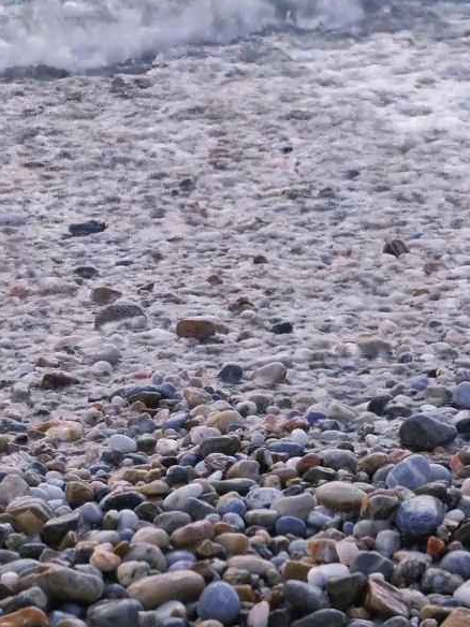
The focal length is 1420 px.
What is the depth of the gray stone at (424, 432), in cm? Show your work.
Edges: (397, 432), (457, 432)
Actual span ≈ 13.6 cm
Span in pixels = 457 - 397 = 60 px
Distance = focal length * actual span / span in pixels = 1420 * 13.6 / 60 = 321.9 cm
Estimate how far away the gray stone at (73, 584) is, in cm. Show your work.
Edges: (34, 579), (103, 592)
Actual span ≈ 12.8 cm
Span in pixels = sqrt((103 - 34)^2 + (592 - 579)^2) = 70 px
Distance = focal length * actual span / span in pixels = 1420 * 12.8 / 70 = 259.7 cm
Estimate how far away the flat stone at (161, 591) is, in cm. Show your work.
Edges: (129, 596), (205, 582)
Actual span ≈ 14.3 cm
Span in pixels = sqrt((205 - 129)^2 + (596 - 582)^2) = 77 px
Distance = focal length * actual span / span in pixels = 1420 * 14.3 / 77 = 263.7 cm
